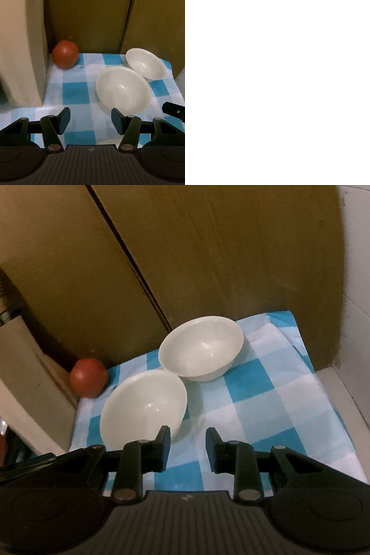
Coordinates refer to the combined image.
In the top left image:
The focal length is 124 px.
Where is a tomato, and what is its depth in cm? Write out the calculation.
Location: (65, 54)
Edges: (56, 66), (74, 42)
Span in pixels = √((74 − 56)² + (66 − 42)²) = 30 px
Actual span ≈ 6.9 cm
Distance = focal length × actual span ÷ span in pixels = 124 × 6.9 ÷ 30 = 28.5 cm
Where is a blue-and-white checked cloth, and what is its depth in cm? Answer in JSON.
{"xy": [75, 92], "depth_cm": 26.1}
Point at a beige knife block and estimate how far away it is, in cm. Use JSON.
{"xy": [16, 45], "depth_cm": 14.4}
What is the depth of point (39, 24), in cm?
19.3
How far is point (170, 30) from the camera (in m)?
0.30
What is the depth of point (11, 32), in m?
0.13
